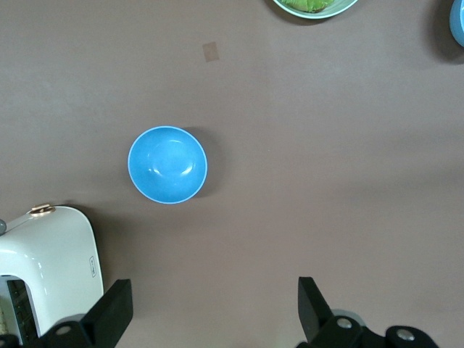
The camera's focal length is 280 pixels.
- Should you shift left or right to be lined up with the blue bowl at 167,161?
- Left.
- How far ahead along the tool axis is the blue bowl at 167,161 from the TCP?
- Approx. 35.7 centimetres.
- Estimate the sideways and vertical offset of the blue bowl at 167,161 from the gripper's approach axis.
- Left by 11.3 centimetres, then up by 6.0 centimetres.
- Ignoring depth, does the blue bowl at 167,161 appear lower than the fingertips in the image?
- No.
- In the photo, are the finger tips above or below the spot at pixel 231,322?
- Above.
